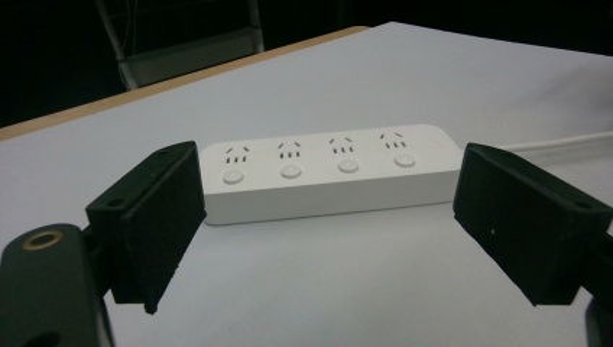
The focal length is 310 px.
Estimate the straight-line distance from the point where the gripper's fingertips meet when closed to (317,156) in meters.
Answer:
0.135

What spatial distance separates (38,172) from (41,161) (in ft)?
0.081

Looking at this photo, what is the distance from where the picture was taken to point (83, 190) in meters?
0.283

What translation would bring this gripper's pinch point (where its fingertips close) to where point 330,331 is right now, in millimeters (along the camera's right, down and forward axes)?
(3, 83, 57)

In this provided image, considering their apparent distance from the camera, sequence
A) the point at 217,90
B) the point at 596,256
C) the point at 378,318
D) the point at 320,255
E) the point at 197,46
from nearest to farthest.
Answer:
the point at 596,256, the point at 378,318, the point at 320,255, the point at 217,90, the point at 197,46

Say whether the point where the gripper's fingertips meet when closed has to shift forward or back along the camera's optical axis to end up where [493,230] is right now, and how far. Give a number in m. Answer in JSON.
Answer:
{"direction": "back", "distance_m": 0.026}

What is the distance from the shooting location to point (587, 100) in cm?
35.3

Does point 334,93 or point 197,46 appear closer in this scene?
point 334,93

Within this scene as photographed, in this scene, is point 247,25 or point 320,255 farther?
point 247,25

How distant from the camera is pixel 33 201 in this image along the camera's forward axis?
0.274 metres

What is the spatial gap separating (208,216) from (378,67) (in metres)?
0.367

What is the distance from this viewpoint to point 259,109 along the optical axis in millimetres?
389

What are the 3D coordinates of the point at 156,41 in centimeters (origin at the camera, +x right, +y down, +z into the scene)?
(-77.9, -69.0, 162.2)

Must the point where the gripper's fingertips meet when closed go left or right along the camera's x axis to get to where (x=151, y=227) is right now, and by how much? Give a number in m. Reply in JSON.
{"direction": "left", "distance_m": 0.046}

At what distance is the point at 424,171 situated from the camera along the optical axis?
0.732 feet

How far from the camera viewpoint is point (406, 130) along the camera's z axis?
0.268 metres

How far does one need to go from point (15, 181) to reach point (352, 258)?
32.8 cm

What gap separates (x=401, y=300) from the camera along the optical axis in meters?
0.180

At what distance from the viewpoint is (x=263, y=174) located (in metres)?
0.232

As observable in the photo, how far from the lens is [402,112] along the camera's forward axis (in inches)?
14.16

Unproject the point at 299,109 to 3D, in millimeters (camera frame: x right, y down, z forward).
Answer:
(-8, -79, 382)

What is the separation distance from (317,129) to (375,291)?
0.647 ft

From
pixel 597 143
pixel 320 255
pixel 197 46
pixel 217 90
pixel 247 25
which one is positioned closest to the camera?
pixel 320 255

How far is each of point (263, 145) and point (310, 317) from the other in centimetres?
14.1

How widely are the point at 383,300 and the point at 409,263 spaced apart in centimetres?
3.2

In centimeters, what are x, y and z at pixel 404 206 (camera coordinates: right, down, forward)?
(7.4, 2.4, 23.7)

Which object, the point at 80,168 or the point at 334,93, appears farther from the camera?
the point at 334,93
